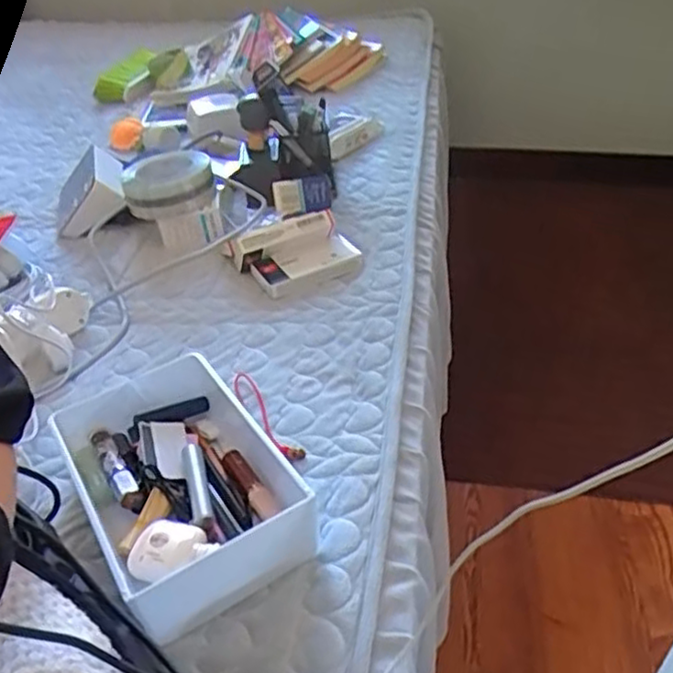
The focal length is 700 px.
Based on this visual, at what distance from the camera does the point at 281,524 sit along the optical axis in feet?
1.63

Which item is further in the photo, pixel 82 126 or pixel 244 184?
pixel 82 126

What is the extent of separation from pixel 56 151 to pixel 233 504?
2.933ft

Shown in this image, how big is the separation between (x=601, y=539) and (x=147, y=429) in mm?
767

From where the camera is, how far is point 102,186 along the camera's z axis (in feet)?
3.20

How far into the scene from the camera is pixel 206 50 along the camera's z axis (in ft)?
4.81

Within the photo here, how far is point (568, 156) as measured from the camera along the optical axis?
189.9 cm

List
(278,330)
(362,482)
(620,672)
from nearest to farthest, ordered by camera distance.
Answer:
(362,482)
(278,330)
(620,672)

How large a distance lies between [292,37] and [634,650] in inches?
48.10

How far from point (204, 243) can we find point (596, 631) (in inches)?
29.87

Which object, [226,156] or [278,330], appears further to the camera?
[226,156]

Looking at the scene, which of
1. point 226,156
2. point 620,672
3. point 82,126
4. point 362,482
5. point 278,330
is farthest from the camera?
point 82,126

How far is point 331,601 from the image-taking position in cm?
50.2

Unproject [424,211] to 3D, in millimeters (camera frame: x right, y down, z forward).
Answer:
(120, -171, 956)

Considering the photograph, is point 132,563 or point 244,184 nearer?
point 132,563

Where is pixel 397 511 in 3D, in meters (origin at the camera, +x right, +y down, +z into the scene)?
(0.050, 0.143, 0.573)

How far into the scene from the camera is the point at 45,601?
37.0 centimetres

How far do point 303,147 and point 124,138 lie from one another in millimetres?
404

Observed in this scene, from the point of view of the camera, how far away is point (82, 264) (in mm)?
932

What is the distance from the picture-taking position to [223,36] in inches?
57.47

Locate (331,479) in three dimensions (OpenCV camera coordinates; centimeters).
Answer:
(-0.4, 12.3, 59.7)

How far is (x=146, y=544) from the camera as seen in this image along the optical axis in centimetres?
53.1

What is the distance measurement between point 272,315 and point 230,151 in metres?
0.39
